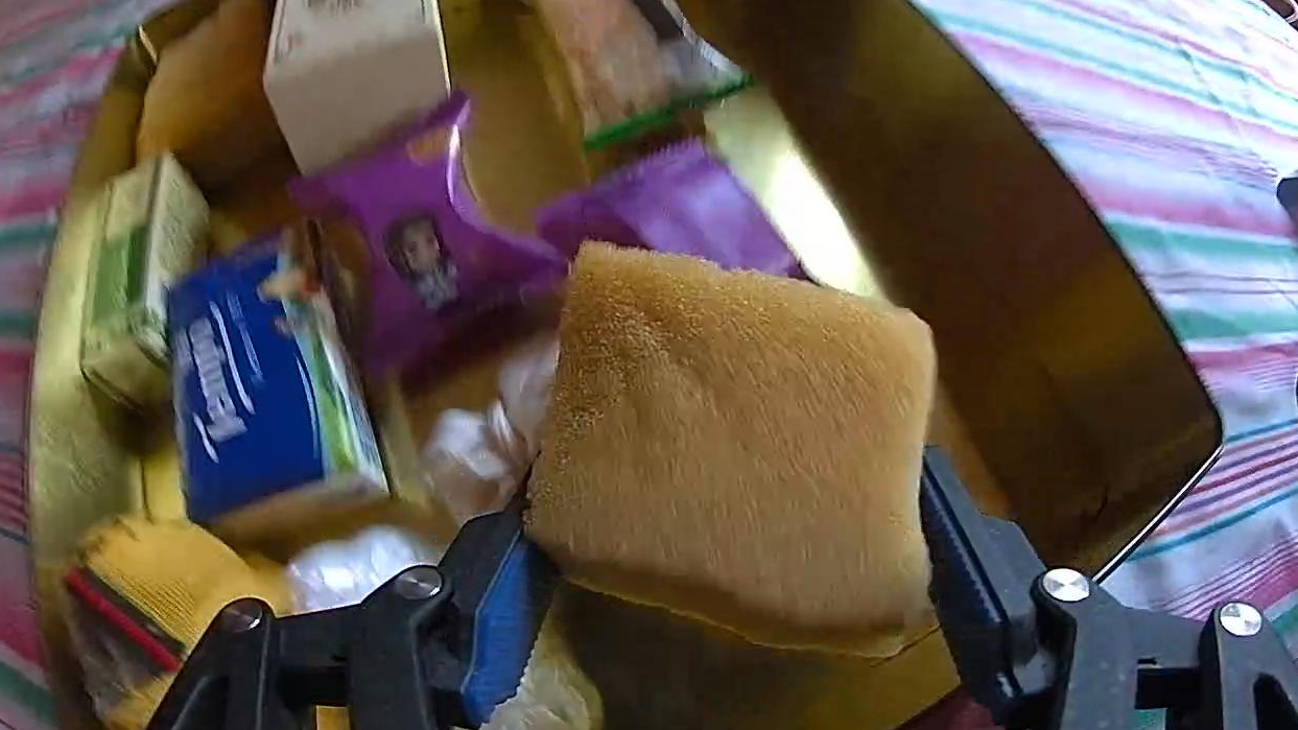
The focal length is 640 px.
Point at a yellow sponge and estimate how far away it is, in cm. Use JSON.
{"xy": [745, 445], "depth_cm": 9.2}
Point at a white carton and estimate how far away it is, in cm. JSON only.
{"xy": [358, 48], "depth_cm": 13.8}
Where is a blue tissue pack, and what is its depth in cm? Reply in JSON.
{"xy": [254, 382], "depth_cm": 11.7}
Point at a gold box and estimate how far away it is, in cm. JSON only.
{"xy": [964, 100], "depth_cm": 18.6}
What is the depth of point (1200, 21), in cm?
42.8
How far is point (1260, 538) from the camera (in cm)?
16.9
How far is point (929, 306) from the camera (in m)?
0.196
